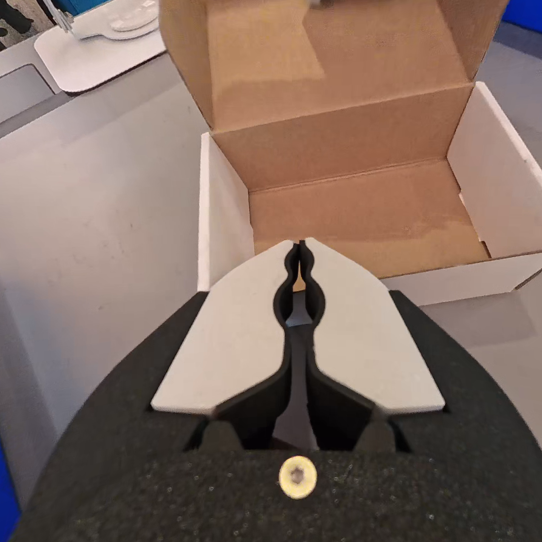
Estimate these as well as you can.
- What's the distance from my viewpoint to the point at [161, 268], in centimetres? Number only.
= 20.9
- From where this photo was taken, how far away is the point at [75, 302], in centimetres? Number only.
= 21.2
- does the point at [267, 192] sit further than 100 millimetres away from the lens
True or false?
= True
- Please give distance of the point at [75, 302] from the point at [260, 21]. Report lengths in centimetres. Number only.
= 20.9
